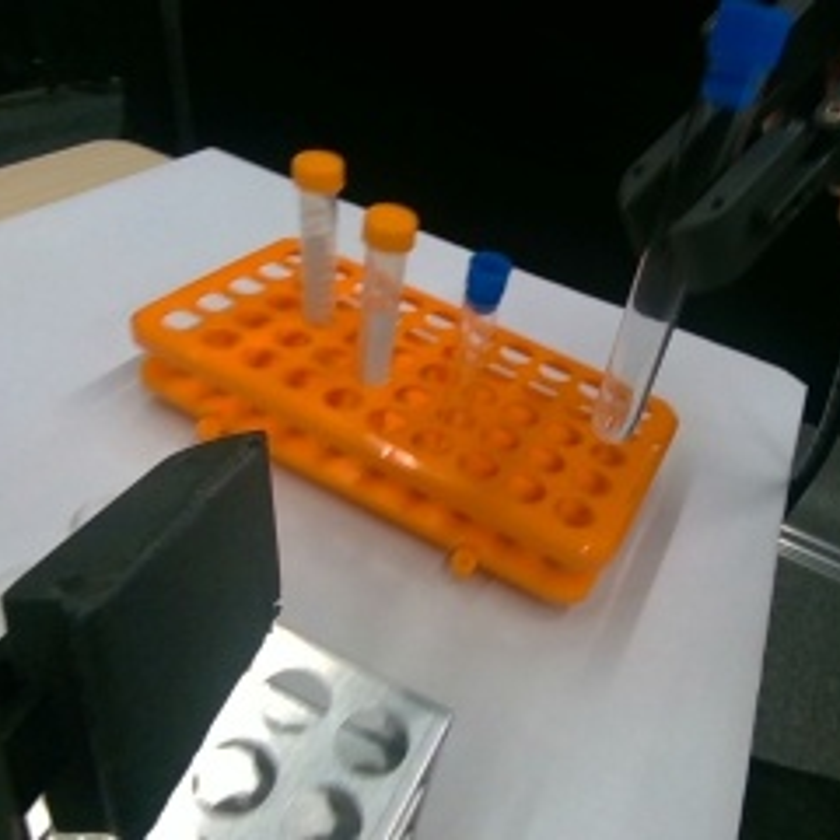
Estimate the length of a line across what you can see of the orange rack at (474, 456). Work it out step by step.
True span ≈ 24.0 cm
Edges: (162, 299), (631, 518)
Span in pixels = √((631 - 162)² + (518 - 299)²) = 518 px
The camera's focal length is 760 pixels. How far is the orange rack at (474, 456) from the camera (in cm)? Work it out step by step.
Depth = focal length · true span / span in pixels = 760 · 24.0 / 518 = 35.2 cm
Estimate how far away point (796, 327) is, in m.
1.206
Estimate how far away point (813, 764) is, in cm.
104.6
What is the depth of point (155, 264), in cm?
46.5
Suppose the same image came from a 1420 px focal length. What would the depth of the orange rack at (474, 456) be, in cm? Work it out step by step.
Depth = focal length · true span / span in pixels = 1420 · 24.0 / 518 = 65.8 cm
